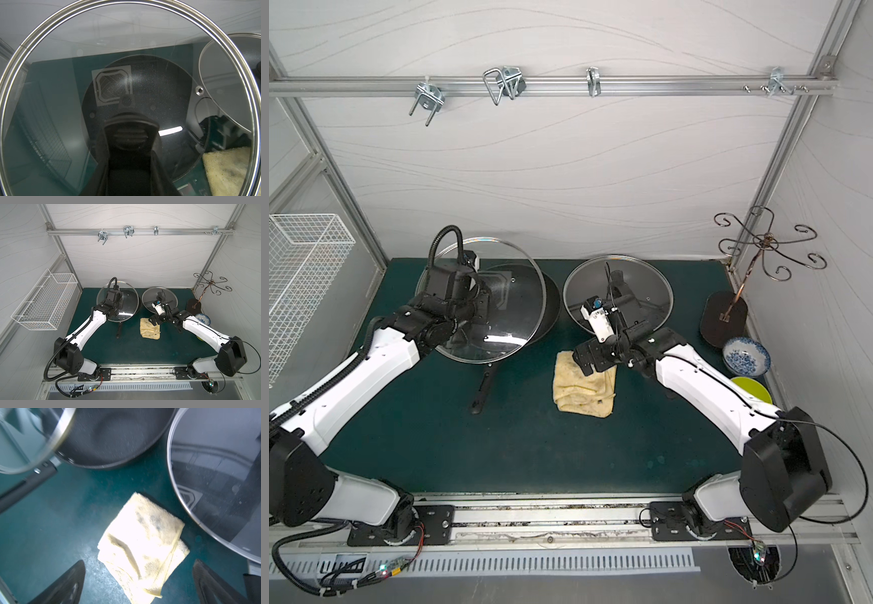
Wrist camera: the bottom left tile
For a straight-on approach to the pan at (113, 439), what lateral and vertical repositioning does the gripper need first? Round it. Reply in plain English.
0.07 m to the left and 0.10 m up in the gripper's own frame.
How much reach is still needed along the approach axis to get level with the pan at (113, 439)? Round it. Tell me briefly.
Approximately 0.28 m.
